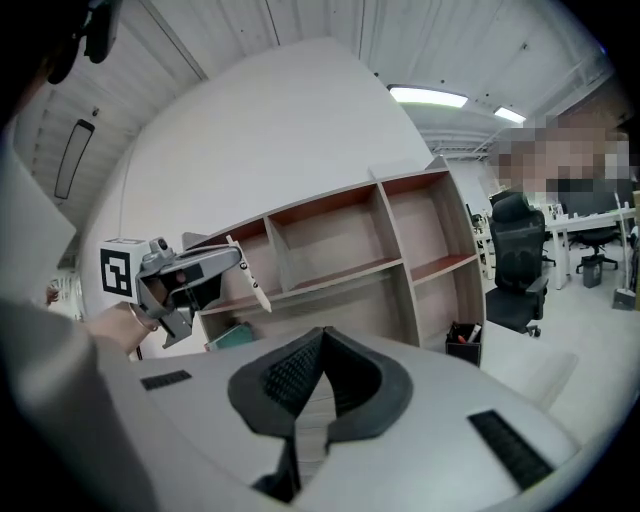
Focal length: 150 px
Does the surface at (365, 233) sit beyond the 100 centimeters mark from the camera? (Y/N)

N

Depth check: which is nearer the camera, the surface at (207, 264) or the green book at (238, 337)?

the surface at (207, 264)

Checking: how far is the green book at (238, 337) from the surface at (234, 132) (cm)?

roughly 85.1 centimeters

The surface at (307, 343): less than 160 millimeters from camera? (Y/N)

Y

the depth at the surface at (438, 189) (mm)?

roughly 422 millimeters

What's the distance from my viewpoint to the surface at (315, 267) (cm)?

roughly 48.7 centimeters

